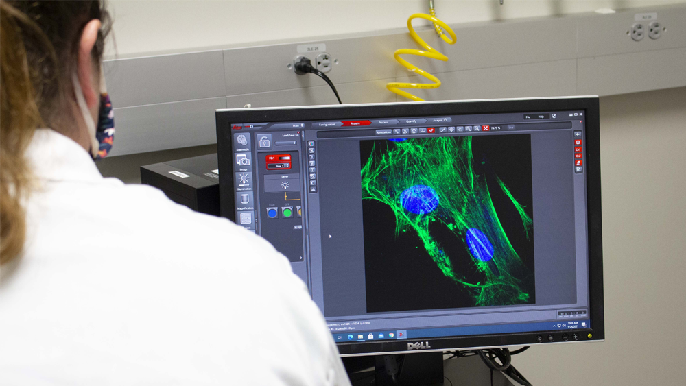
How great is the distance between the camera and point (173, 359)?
374 mm

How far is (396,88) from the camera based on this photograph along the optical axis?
1560 mm

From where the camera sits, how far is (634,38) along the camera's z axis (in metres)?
1.74

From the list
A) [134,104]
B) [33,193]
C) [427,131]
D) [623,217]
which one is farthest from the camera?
[623,217]

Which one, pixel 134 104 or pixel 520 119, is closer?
pixel 520 119

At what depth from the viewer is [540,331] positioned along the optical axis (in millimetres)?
854

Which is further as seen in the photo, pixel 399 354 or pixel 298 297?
pixel 399 354

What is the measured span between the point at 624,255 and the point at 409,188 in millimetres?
1422

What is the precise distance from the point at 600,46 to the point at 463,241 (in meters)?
1.19

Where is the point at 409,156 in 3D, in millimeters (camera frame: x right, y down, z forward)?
(101, -55, 841)

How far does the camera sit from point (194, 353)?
1.25 ft

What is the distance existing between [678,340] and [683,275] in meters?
0.24

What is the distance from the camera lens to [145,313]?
0.38 metres

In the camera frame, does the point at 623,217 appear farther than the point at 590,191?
Yes

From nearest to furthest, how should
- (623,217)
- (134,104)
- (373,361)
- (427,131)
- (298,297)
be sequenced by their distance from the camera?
(298,297)
(427,131)
(373,361)
(134,104)
(623,217)

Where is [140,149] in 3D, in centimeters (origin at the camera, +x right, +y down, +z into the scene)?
(-51, -11, 140)

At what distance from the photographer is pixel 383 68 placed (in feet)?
5.10

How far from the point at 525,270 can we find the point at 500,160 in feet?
0.58

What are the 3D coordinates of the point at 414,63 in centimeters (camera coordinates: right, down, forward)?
(21, -37, 158)

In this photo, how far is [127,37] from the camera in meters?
1.43

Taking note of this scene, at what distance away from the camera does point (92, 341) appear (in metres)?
0.36

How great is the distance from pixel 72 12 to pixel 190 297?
0.80ft

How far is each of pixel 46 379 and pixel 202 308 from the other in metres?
0.10
